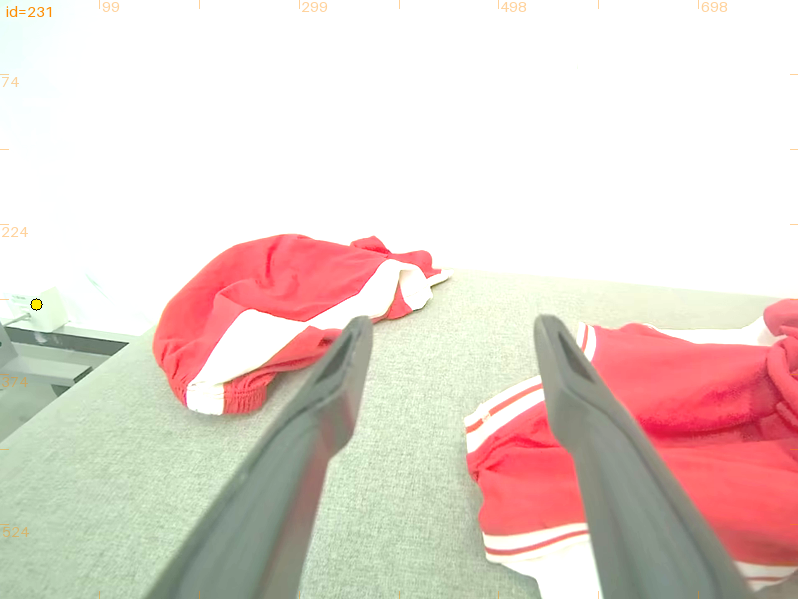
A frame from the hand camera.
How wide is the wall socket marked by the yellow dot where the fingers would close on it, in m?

0.098

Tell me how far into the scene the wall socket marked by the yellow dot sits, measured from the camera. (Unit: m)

0.755

